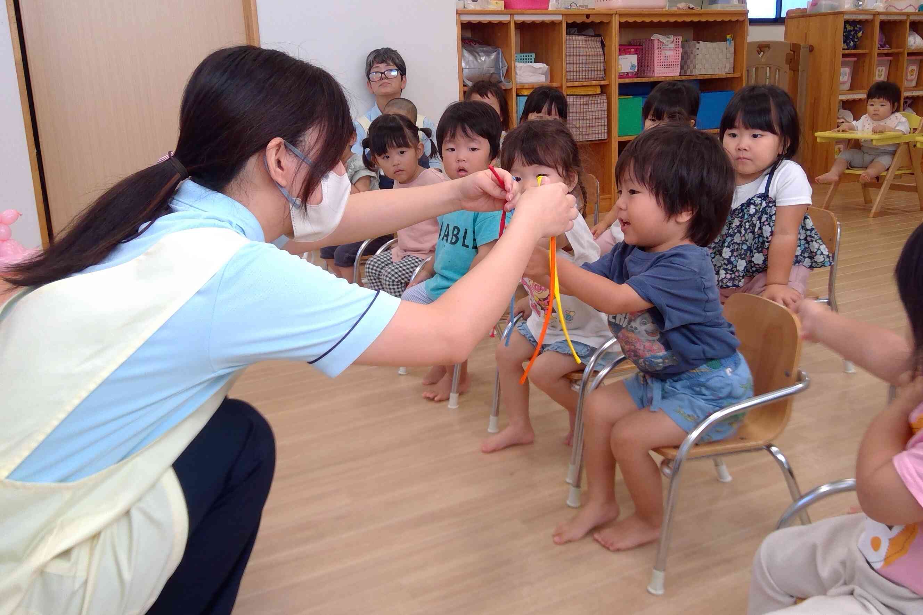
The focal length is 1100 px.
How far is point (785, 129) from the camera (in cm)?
260.7
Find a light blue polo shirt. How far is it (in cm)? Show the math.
Position in the image: (209, 341)
Edges: (8, 477), (321, 269)
Span in pixels = √((321 - 8)² + (477 - 269)²) = 376 px
True span ≈ 49.3 cm
Distance = focal length × true span / span in pixels = 1100 × 49.3 / 376 = 144.2 cm
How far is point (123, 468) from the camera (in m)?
1.452
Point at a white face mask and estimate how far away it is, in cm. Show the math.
Position in the image: (321, 211)
Edges: (310, 241), (323, 175)
Span in pixels = √((323 - 310)² + (241 - 175)²) = 67 px
True span ≈ 11.2 cm
Distance = focal length × true span / span in pixels = 1100 × 11.2 / 67 = 183.9 cm
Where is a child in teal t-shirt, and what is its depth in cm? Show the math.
Position in the image: (458, 226)
Edges: (435, 401), (474, 101)
Span in pixels = √((474 - 435)² + (401 - 101)²) = 303 px
True span ≈ 77.6 cm
Distance = focal length × true span / span in pixels = 1100 × 77.6 / 303 = 281.7 cm
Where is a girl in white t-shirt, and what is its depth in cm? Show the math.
Position in the image: (577, 314)
Edges: (530, 441), (553, 119)
Span in pixels = √((553 - 530)² + (441 - 119)²) = 323 px
True span ≈ 72.7 cm
Distance = focal length × true span / span in pixels = 1100 × 72.7 / 323 = 247.6 cm
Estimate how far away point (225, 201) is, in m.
1.556
